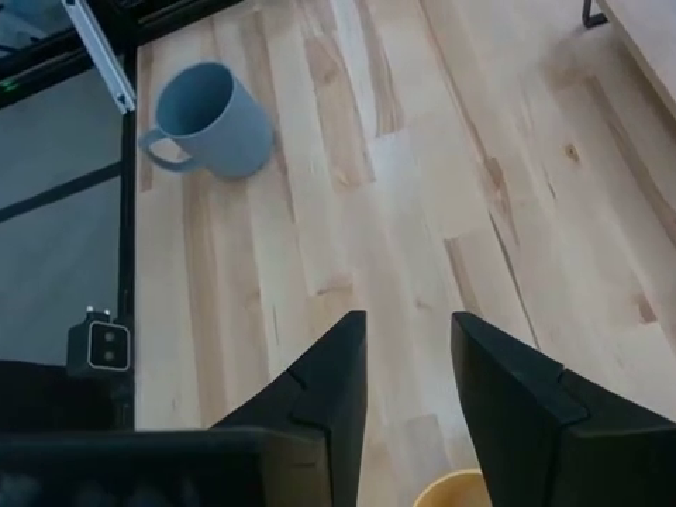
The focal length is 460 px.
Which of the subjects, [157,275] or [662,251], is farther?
[157,275]

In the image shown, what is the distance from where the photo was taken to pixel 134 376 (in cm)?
45.8

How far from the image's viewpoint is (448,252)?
39.0 centimetres

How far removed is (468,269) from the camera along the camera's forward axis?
0.378m

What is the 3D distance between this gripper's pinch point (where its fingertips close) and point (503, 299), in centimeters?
27.7

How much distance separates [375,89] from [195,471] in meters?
0.485

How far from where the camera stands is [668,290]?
318mm

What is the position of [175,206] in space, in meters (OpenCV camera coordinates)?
(-0.176, -0.052, 0.518)

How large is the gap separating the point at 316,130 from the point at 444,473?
0.346 metres

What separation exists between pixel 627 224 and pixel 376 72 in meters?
0.291

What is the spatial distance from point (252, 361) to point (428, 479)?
0.181 meters

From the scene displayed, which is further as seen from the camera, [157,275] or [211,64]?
[157,275]

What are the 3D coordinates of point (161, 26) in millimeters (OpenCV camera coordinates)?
(-232, -301, 625)

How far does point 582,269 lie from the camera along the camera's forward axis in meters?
0.345

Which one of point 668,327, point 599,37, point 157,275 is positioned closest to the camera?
point 668,327

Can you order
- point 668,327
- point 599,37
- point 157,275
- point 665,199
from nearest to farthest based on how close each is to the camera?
point 668,327 → point 665,199 → point 599,37 → point 157,275

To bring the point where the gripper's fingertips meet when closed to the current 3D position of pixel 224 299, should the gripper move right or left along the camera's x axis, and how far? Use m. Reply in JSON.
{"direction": "left", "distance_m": 0.128}

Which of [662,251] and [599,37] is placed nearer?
[662,251]

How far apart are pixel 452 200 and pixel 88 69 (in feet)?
1.813

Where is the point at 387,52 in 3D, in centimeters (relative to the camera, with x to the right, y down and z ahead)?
(5.5, -21.7, 49.1)

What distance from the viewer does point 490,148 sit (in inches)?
16.13

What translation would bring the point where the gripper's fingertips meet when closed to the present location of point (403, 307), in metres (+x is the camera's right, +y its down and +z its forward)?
(0.036, 0.027, 0.279)

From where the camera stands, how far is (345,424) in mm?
66

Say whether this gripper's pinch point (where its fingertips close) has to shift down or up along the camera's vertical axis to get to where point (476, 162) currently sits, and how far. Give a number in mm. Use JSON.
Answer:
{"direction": "up", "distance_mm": 101}

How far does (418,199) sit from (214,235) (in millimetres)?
213

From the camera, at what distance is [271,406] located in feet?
0.208

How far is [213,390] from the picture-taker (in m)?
0.423
